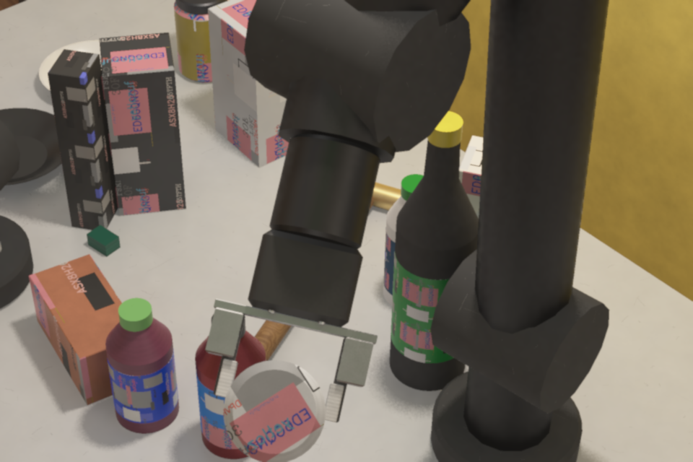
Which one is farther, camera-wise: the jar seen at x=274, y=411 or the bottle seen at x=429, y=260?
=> The bottle is further away.
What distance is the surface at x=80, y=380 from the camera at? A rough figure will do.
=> Around 131 centimeters.
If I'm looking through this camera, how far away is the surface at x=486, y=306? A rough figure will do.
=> Roughly 114 centimeters from the viewpoint.
